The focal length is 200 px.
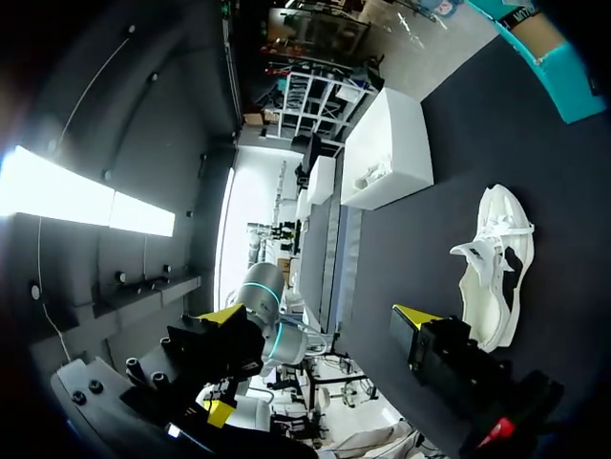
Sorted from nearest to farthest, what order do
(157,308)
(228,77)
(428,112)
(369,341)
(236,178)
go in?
(428,112) → (369,341) → (157,308) → (228,77) → (236,178)

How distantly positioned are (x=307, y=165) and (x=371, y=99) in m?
1.671

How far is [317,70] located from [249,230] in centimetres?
275.3

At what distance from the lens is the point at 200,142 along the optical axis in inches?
147.99

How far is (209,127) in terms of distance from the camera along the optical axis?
386.1 cm

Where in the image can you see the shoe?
(496,258)

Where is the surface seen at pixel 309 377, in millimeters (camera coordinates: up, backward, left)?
(-1327, -1539, 94)

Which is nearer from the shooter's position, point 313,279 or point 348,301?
point 348,301

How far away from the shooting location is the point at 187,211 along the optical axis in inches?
153.17

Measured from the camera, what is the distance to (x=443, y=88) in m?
0.381

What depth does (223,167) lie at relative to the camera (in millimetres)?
4362

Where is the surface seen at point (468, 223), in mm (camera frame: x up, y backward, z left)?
(26, -345, -318)

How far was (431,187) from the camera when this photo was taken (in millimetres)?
472

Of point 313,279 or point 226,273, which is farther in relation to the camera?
point 226,273

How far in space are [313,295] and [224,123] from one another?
14.792 ft

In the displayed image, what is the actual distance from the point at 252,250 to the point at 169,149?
9.747 ft

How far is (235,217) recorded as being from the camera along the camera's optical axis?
4487mm

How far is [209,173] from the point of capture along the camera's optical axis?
4.283 metres
